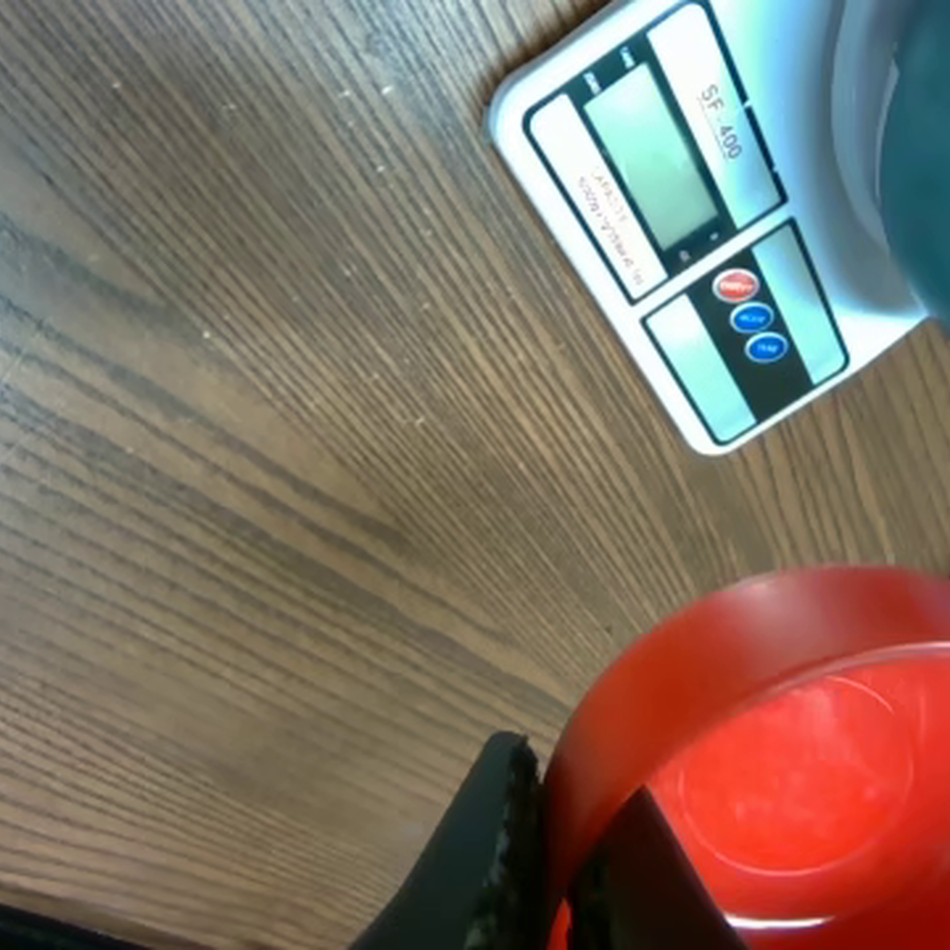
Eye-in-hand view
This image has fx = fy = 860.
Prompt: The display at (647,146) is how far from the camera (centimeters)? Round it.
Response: 23 centimeters

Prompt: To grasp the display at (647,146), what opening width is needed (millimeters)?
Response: 21 millimeters

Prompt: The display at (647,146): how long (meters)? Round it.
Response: 0.05 meters

